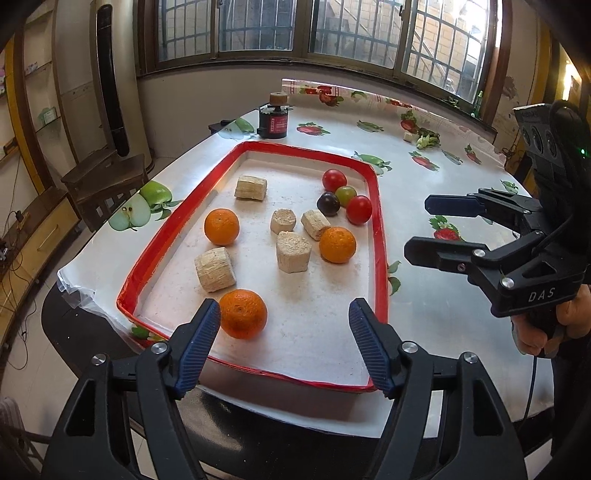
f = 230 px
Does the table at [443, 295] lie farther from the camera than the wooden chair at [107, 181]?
no
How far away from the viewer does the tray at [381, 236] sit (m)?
roughly 0.21 m
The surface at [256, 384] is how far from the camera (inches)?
roughly 5 in
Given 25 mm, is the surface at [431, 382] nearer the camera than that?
no
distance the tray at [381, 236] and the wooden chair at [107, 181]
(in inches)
roughly 45 in
